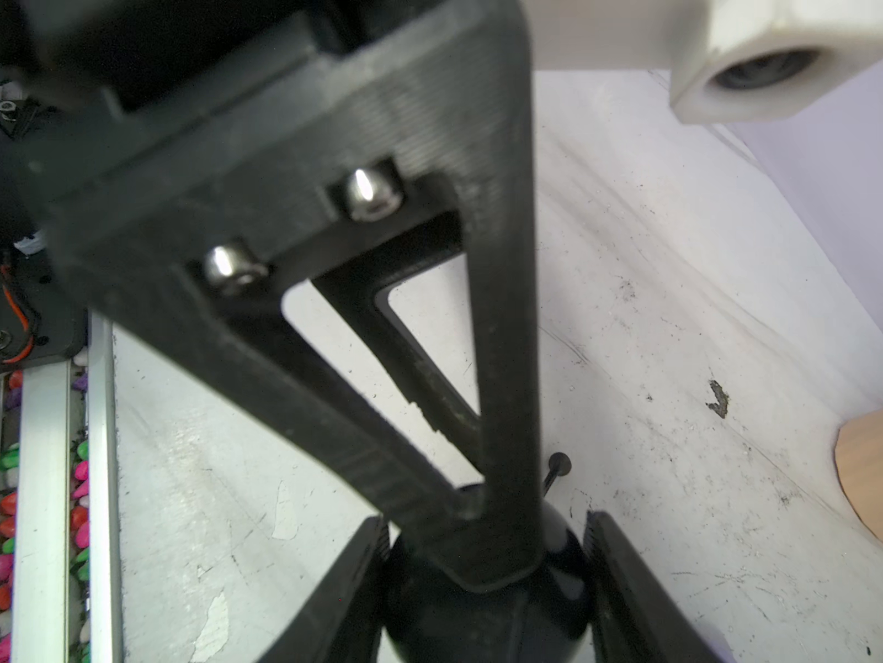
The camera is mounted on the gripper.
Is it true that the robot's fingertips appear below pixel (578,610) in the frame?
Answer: No.
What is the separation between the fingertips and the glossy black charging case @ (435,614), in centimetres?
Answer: 2.0 centimeters.
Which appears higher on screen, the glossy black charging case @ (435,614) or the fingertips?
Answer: The fingertips.
